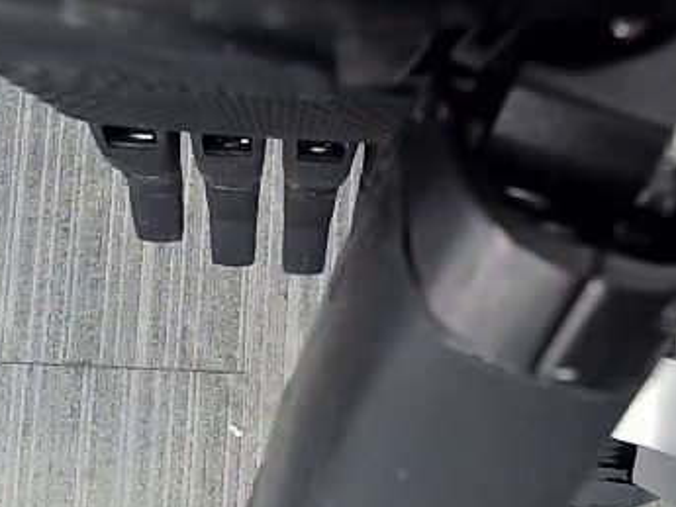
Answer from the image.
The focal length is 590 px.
### How much distance separates the camera from the spot at column 218, row 457 in centimetres? Leave out the unit.
63.3

### distance the spot at column 73, row 267 and the spot at column 218, row 457
[centimetres] Leave out the unit.
27.2

### Which one is closer to the lens, the spot at column 79, row 398 or the spot at column 271, row 106, in this image?
spot at column 271, row 106

